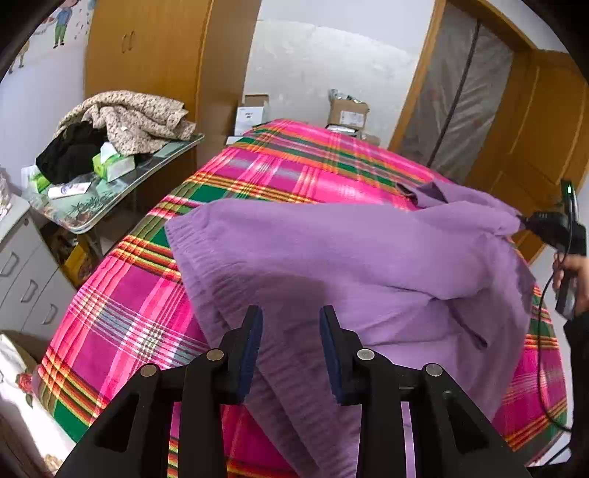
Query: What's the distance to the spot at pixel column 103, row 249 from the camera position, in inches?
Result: About 34.5 inches from the camera.
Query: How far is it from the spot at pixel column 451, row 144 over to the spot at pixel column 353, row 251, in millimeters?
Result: I get 1824 millimeters.
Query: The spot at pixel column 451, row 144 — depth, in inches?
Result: 51.2 inches.
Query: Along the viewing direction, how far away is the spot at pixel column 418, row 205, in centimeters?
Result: Maybe 35.6 centimeters.
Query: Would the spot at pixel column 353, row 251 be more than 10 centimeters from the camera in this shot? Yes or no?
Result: yes
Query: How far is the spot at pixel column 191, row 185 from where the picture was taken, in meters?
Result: It's 0.265 meters away.
